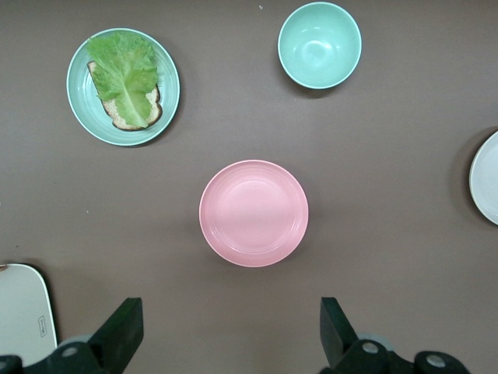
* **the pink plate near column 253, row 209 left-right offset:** right: 13 mm
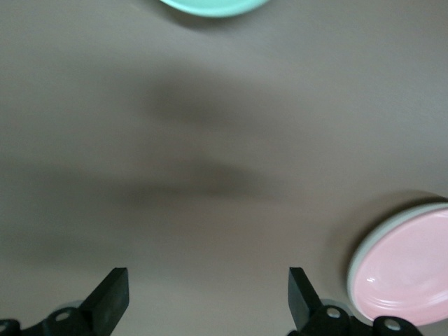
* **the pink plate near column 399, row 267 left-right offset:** right: 238 mm
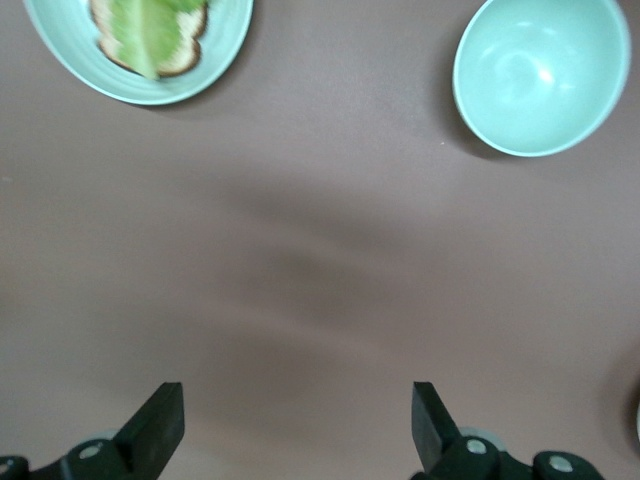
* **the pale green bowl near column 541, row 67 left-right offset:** right: 202 mm
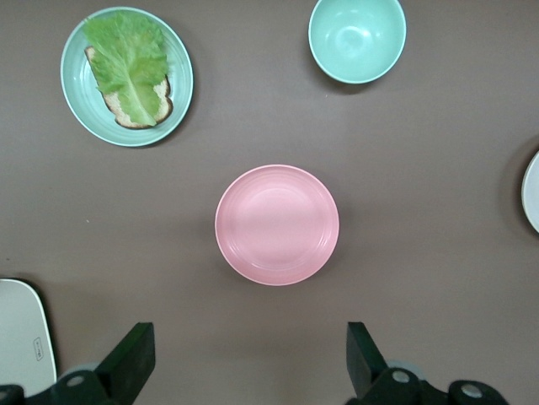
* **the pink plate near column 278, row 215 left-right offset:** right: 20 mm
